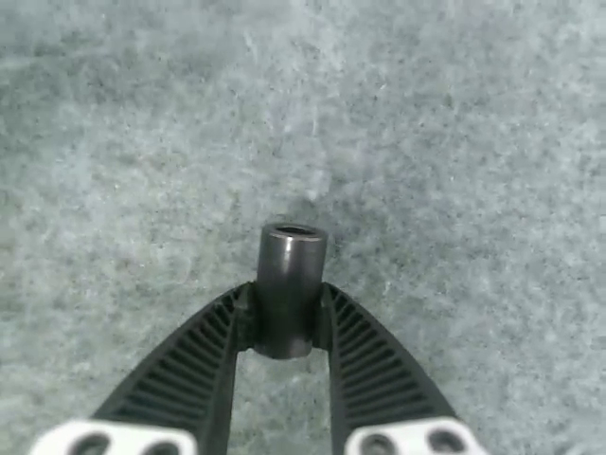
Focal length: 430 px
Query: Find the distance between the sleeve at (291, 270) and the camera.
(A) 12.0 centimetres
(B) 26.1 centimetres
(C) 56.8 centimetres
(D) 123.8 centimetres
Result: (A)
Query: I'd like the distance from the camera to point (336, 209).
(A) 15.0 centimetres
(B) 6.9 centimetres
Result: (A)
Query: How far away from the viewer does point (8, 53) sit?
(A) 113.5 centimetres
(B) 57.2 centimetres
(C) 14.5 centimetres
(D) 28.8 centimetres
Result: (C)
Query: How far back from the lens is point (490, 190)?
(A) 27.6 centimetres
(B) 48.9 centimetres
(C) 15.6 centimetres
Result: (C)
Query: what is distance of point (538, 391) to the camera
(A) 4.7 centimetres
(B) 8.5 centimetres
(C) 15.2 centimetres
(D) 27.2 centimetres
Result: (C)
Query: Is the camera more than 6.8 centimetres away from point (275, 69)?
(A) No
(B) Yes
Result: (B)
